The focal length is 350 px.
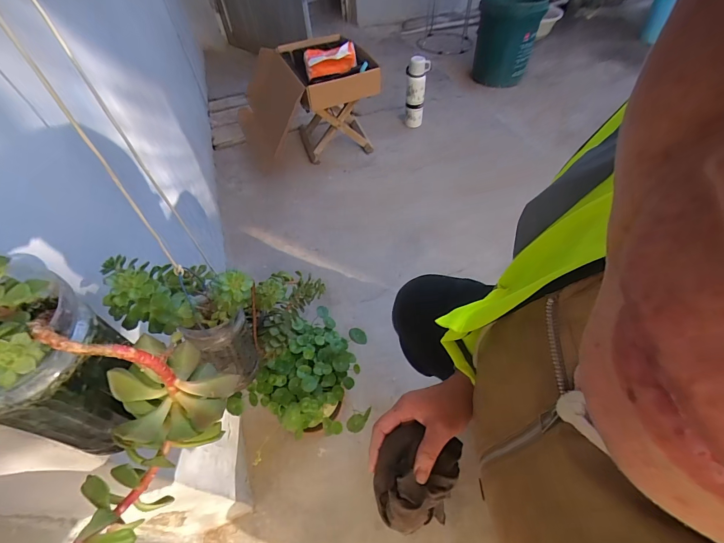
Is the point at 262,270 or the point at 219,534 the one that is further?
the point at 262,270

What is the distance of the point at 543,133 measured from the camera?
1.606 metres

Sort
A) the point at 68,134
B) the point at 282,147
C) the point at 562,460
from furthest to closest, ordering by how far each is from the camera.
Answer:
the point at 282,147, the point at 68,134, the point at 562,460

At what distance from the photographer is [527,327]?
284mm

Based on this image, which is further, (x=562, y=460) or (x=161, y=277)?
(x=161, y=277)

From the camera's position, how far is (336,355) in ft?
2.202

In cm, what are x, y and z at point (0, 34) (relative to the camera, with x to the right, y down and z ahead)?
(-36.5, -23.9, 35.4)

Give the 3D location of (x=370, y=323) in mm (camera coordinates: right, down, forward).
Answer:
(23, 142, 953)

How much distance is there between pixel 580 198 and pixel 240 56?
2501 mm

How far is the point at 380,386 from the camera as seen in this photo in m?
0.836

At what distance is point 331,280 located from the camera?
1.046m

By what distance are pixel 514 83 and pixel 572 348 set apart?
220.1 cm

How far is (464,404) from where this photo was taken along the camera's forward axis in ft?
1.295

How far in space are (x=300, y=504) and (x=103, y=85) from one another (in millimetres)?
833

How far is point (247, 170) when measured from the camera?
1455 mm

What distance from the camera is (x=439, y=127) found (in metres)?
1.611

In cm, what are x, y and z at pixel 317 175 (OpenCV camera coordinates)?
(-17.3, -37.6, 137.9)

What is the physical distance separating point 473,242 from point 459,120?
810 mm

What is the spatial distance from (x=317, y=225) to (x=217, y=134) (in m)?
0.741

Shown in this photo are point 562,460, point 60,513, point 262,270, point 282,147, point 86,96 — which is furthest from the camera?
point 282,147

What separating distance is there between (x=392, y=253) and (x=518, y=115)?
1.130 meters

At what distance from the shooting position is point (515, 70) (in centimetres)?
194.3

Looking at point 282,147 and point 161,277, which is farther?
point 282,147
